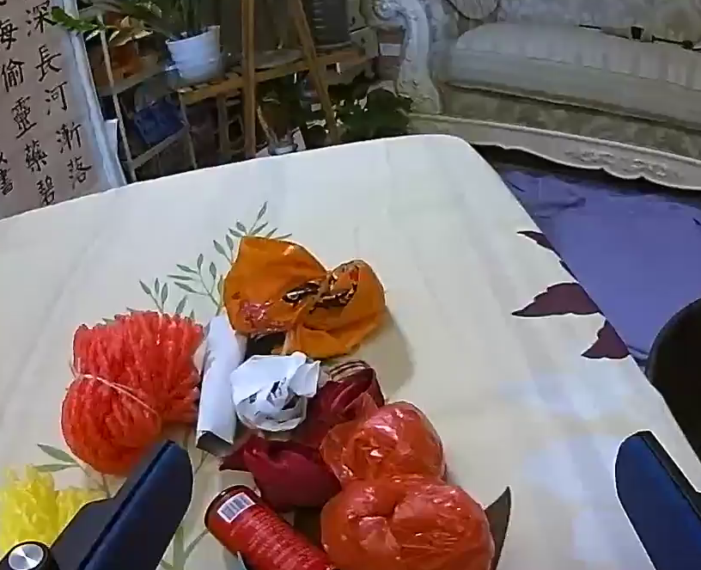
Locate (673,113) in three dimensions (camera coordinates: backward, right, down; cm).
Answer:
(-130.2, 95.3, -52.7)

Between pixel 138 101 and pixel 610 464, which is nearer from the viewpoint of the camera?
pixel 610 464

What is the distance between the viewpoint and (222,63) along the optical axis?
1.314 meters

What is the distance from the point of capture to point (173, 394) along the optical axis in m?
0.216

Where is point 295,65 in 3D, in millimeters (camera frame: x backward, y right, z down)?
(-1373, -160, -606)

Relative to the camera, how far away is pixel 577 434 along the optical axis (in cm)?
19.9

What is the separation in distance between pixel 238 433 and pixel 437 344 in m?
0.106

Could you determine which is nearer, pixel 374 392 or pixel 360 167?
pixel 374 392

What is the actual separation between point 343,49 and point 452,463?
4.765 feet

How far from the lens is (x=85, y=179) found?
1158mm

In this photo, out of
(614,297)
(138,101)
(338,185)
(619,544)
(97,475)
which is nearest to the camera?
(619,544)

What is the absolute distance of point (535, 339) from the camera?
9.70 inches

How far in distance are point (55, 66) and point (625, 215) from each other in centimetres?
159.7

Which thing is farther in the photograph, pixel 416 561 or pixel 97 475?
pixel 97 475

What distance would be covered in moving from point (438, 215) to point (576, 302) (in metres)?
0.120

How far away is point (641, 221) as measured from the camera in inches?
54.92

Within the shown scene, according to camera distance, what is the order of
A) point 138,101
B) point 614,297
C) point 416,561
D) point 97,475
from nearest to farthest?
point 416,561, point 97,475, point 614,297, point 138,101

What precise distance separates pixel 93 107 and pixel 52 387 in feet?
3.559

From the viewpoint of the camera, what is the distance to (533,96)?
1.543 metres

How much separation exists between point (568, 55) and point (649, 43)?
29.7 centimetres

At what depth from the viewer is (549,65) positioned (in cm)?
144.1

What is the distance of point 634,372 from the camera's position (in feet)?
0.718

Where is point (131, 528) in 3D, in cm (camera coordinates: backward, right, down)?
(-8.3, -4.1, 4.4)
